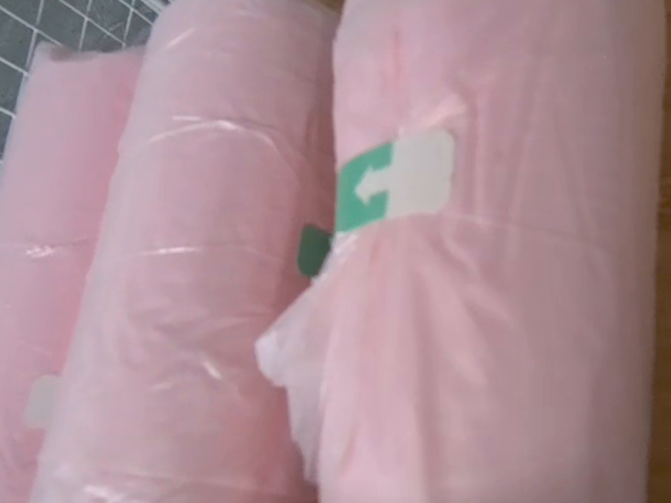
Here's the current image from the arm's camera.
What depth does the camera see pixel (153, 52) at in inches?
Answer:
From the viewpoint of this photo, pixel (153, 52) is 5.7 in away.
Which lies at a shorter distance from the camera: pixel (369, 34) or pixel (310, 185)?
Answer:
Between pixel (369, 34) and pixel (310, 185), the one that comes first in depth is pixel (369, 34).
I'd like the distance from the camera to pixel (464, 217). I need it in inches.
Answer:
Measured from the camera, pixel (464, 217) is 2.7 in away.
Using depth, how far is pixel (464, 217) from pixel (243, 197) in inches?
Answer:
distance from pixel (464, 217) to pixel (243, 197) is roughly 2.4 in
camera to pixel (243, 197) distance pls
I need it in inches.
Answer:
The depth of pixel (243, 197) is 4.7 in.
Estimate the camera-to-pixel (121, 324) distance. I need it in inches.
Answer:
Seen from the camera, pixel (121, 324) lies at a depth of 4.6 in.
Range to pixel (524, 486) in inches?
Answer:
From the viewpoint of this photo, pixel (524, 486) is 2.3 in away.
